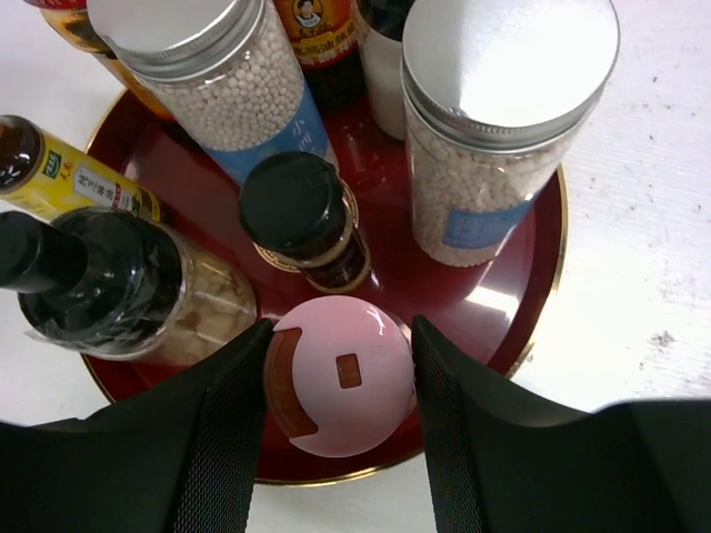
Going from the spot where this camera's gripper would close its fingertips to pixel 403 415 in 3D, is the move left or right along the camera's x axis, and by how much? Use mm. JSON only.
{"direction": "right", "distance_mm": 18}

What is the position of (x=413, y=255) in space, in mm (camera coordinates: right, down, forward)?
(34, -9, 261)

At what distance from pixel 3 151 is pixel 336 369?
0.175 m

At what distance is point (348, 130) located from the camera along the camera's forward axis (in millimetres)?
287

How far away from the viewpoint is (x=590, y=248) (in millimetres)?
250

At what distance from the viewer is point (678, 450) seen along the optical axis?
3.1 centimetres

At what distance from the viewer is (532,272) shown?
0.796 feet

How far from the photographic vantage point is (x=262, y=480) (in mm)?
219

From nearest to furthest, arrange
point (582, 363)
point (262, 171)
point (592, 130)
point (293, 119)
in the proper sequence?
point (262, 171)
point (293, 119)
point (582, 363)
point (592, 130)

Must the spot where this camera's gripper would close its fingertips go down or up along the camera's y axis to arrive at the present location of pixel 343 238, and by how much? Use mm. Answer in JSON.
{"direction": "up", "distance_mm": 32}

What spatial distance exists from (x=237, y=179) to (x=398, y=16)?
4.21 inches

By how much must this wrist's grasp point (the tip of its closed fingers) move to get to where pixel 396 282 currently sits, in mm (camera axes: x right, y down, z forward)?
(28, -12, 110)

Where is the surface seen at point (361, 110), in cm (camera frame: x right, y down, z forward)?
(0.3, -10.6, 28.9)

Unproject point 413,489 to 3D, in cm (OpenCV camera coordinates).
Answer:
(3.0, 11.8, 23.4)

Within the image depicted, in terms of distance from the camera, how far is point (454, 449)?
7.8 cm

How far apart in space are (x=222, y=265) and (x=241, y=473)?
156mm

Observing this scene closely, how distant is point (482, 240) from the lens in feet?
0.657

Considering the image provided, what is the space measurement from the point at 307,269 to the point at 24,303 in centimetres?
10.9

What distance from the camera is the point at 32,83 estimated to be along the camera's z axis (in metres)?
0.341

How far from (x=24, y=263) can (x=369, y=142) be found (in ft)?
0.667

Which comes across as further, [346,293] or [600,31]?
[346,293]

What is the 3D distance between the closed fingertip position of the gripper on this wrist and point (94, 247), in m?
0.096

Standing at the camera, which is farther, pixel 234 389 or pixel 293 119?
pixel 293 119

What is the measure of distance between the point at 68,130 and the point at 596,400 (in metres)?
0.399

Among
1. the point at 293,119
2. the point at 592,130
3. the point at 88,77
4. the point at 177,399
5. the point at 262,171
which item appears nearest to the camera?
the point at 177,399

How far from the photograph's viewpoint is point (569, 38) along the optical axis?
0.113m

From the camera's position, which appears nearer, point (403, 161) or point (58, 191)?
point (58, 191)
